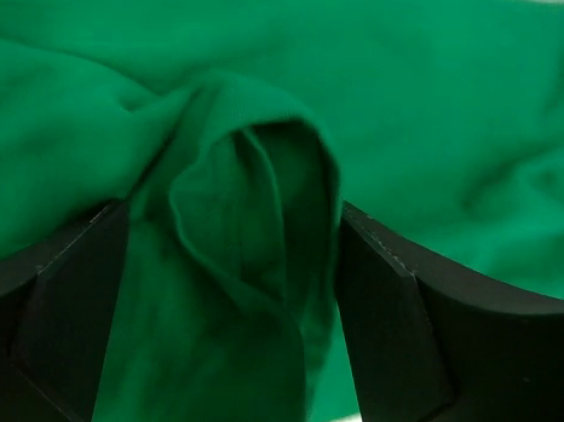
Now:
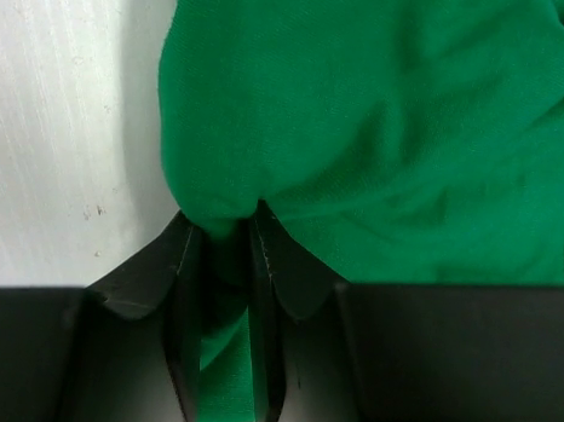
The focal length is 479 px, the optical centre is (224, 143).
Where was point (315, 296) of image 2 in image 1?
on the gripper
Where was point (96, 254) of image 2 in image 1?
out of view
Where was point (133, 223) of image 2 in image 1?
out of view
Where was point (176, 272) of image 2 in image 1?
on the gripper
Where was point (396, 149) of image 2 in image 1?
out of view
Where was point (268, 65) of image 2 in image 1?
out of view
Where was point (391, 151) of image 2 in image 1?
out of view
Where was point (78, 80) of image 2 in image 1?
out of view
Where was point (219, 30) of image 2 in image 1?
out of view
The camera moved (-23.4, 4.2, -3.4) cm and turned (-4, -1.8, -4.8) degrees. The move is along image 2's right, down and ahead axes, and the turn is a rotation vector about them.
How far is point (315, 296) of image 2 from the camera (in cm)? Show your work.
In image 1: it moves with the camera, so can't triangulate
Estimated depth ~ 7.3 cm
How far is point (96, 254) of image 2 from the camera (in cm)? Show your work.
In image 1: out of view, so can't triangulate
Estimated depth ~ 14.9 cm
